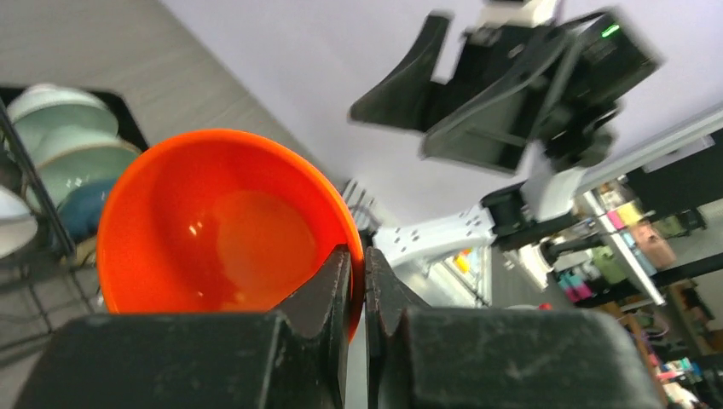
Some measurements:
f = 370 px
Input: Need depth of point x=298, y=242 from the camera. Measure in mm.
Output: 177 mm
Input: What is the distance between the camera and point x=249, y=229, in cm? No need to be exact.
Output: 18 cm
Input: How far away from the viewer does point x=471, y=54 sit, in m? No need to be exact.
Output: 0.30 m
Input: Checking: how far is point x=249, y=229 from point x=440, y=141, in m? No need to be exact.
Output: 0.13 m
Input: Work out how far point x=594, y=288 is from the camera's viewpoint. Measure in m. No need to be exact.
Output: 3.23 m
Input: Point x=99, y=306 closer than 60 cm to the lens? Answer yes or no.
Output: yes
